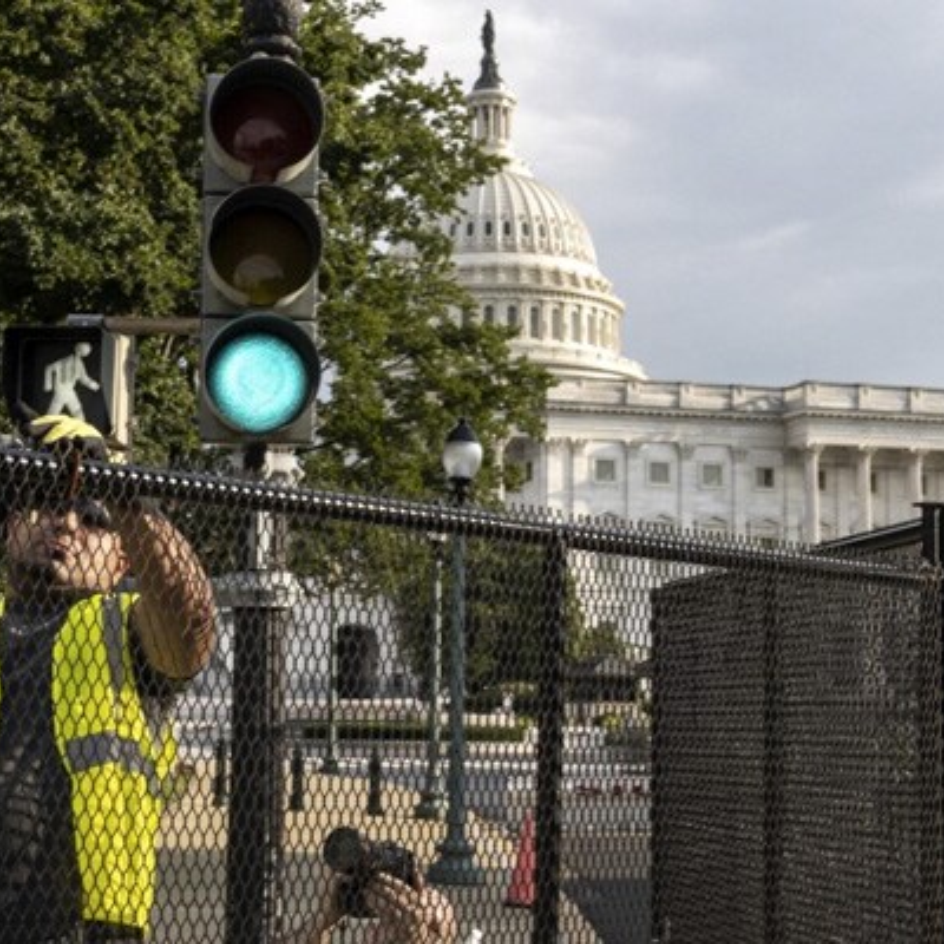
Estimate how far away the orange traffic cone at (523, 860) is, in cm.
564.1
